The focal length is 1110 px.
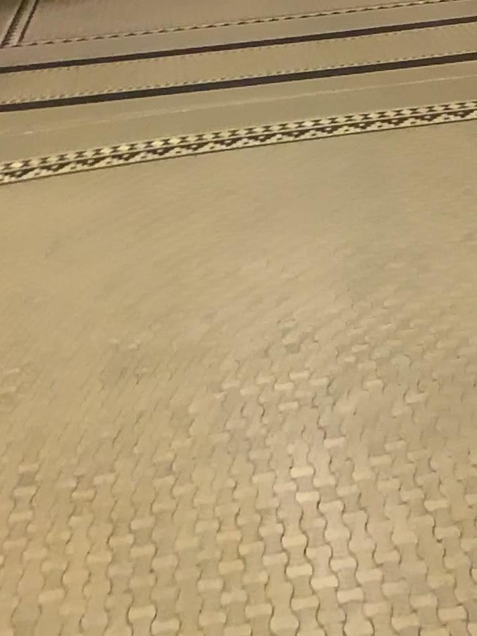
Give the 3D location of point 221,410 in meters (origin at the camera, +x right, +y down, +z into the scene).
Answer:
(-0.04, 0.20, 2.48)

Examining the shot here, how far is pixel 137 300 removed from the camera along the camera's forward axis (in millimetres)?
2978

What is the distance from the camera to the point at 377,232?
3.19 m

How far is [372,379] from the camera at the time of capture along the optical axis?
2.52 metres

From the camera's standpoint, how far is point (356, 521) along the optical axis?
210 centimetres

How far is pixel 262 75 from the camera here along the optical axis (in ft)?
15.2

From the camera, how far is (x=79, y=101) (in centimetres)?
453

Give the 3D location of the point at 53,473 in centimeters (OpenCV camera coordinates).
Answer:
(-37, 31, 234)

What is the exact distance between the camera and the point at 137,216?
3.48 meters

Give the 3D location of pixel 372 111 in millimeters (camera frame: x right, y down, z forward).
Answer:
(500, -768, 4081)

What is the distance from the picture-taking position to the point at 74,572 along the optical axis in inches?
81.5

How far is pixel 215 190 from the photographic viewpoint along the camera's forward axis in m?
3.60
